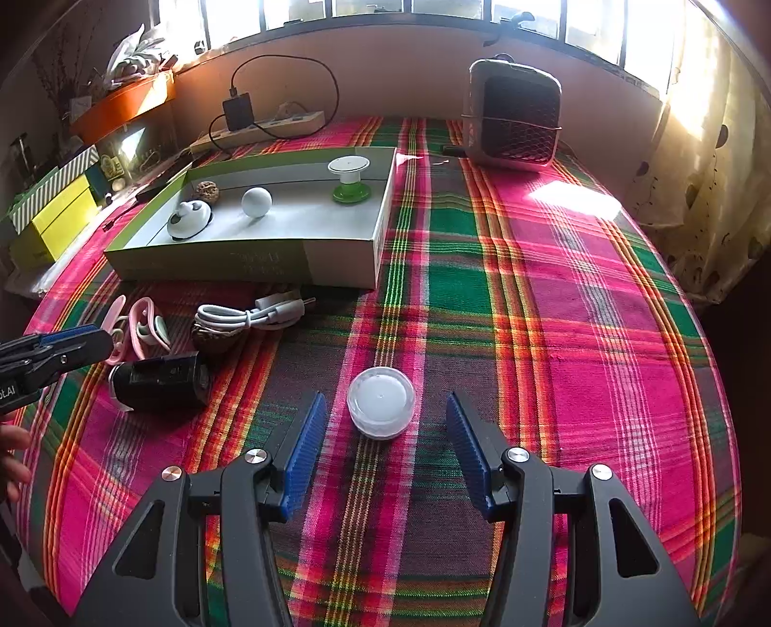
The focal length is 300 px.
[request] If a line-scan sensor read this frame column by column starting from the left edge, which would it capture first, the white round lid at x=381, y=397 or the small heater at x=512, y=129? Answer in JSON.
[reply] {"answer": "the white round lid"}
[request] In a mirror-image copy of this photo, is the small heater at x=512, y=129 to the right or left of the white round lid at x=381, y=397? Answer in JSON.
[reply] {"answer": "left"}
[request] Which side edge of the image is the cloth at x=520, y=293 not close to, right or left? Answer in JSON.
[reply] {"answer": "left"}
